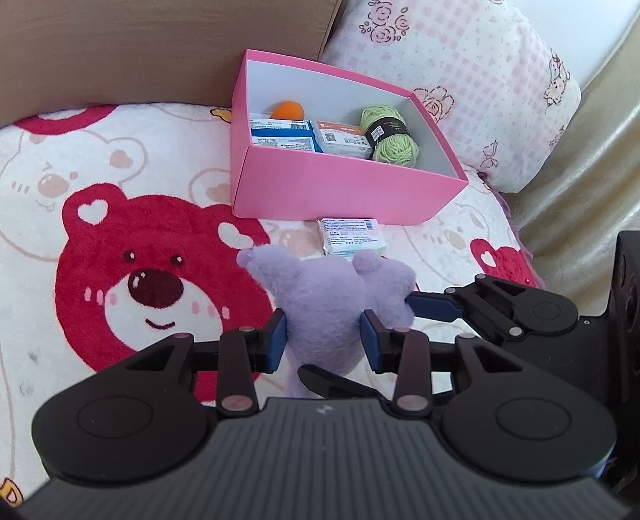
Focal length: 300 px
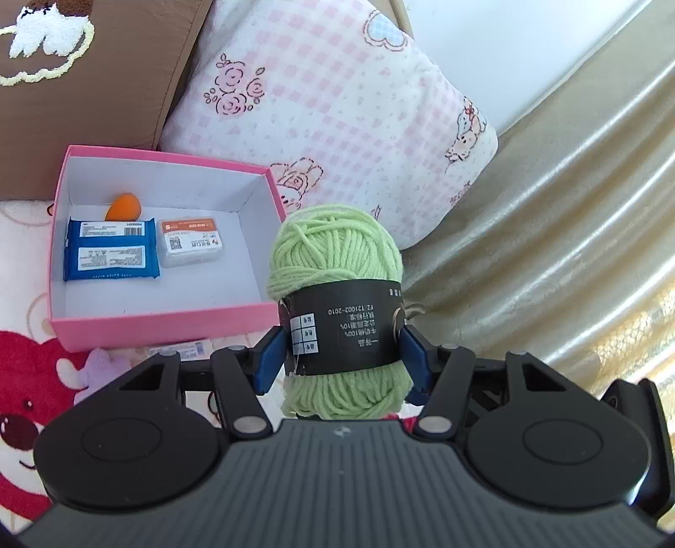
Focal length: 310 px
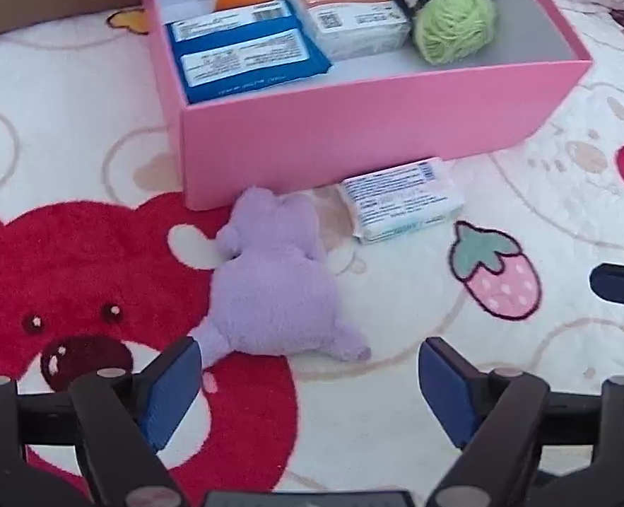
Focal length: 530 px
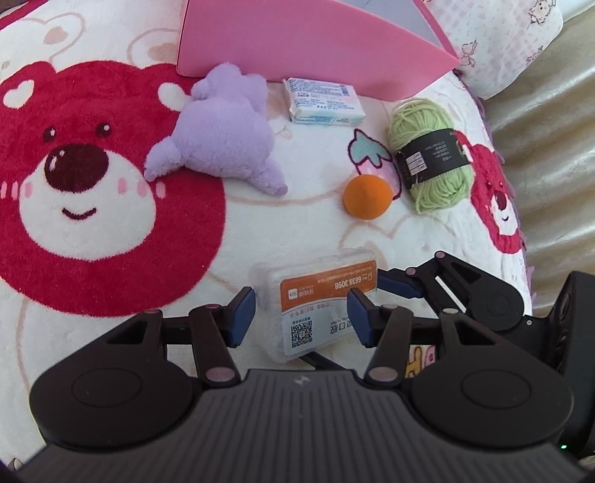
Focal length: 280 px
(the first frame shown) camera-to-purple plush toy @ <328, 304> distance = 14.2 cm
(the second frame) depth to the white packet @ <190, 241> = 37.5 cm
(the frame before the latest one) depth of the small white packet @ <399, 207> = 34.3 cm
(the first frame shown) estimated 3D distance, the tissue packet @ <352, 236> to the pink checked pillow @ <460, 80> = 36.5 cm
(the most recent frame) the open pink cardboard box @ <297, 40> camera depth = 19.0 cm
